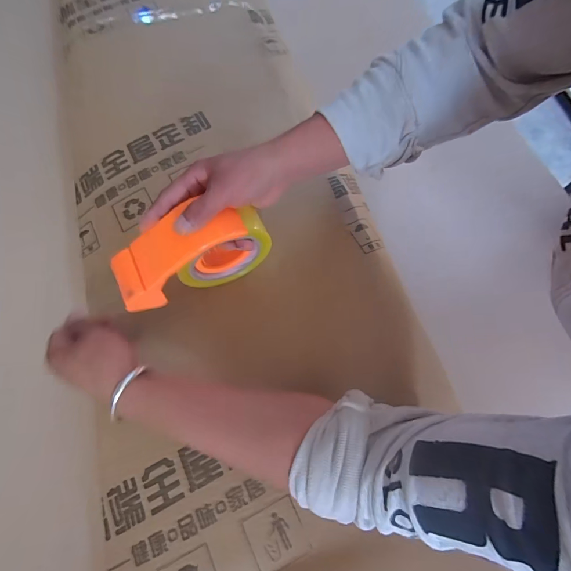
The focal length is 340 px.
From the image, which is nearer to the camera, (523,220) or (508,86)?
(508,86)

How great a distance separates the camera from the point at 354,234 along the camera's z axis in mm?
477

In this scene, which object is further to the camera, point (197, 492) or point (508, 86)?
point (197, 492)

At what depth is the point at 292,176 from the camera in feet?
1.141

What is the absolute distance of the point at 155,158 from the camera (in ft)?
1.689

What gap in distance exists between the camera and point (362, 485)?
27.8cm

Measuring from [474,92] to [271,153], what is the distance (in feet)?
0.680

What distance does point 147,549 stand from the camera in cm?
35.2

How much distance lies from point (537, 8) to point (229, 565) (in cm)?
56.5

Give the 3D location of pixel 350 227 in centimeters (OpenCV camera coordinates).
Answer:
(9.3, -8.2, 47.9)

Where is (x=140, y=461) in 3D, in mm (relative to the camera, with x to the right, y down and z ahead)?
(-166, 201, 385)

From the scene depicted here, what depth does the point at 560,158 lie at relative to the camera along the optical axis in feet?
4.966

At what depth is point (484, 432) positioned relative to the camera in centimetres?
25.2

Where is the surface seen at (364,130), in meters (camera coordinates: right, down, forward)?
(0.081, -0.159, 0.344)

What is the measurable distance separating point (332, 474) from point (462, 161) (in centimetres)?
54.9

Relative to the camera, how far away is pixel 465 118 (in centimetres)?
34.8

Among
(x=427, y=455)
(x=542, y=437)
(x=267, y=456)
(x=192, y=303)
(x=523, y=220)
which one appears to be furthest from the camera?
(x=523, y=220)

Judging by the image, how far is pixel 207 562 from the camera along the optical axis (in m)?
0.340

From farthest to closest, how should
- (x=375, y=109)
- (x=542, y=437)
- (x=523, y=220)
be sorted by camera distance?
(x=523, y=220)
(x=375, y=109)
(x=542, y=437)

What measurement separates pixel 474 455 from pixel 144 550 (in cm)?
34.2

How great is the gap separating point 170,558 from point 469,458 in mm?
312

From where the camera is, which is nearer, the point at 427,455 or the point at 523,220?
the point at 427,455

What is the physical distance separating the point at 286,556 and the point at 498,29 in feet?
1.742
